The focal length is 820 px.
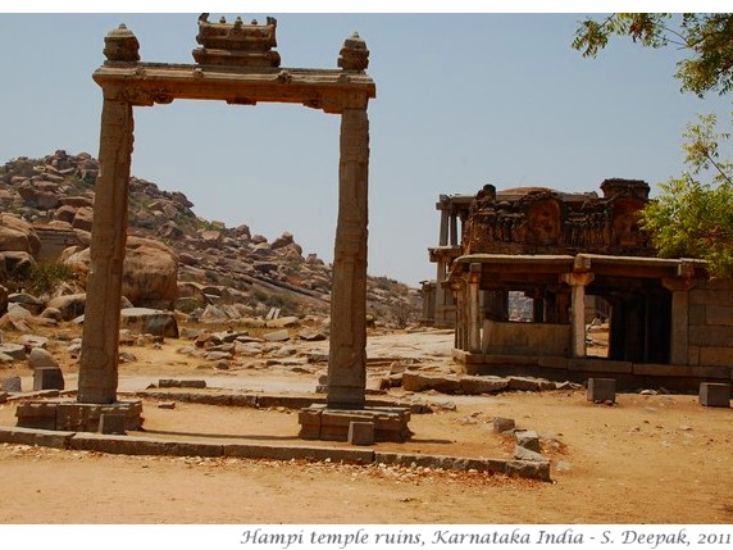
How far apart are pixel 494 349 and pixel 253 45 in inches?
466

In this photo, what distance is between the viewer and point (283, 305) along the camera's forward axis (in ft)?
197

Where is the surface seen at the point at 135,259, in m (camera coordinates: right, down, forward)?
(-9.78, -0.65, 34.52)

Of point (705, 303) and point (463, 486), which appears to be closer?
point (463, 486)

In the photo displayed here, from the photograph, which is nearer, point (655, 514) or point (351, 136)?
point (655, 514)

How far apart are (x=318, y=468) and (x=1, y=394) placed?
281 inches

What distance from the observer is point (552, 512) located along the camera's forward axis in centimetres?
734

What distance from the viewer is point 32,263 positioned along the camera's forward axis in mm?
34026

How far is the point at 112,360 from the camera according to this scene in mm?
11171

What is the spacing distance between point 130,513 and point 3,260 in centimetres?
2923

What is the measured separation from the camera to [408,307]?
73.6 metres

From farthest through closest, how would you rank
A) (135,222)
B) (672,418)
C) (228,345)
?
(135,222) → (228,345) → (672,418)

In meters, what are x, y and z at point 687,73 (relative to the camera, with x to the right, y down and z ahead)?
(3.39, -2.12, 8.70)

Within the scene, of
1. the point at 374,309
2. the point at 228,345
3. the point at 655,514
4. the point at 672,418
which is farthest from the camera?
the point at 374,309

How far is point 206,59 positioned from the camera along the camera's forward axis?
1132cm

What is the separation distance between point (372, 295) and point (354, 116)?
220ft

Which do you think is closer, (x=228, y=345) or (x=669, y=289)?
(x=669, y=289)

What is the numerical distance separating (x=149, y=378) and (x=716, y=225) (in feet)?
48.0

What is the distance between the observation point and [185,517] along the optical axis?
6.45 m

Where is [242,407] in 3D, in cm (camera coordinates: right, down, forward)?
(-217, 232, 1435)

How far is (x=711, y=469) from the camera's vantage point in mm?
10335

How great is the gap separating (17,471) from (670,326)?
56.8 ft

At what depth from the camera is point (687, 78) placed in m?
8.70
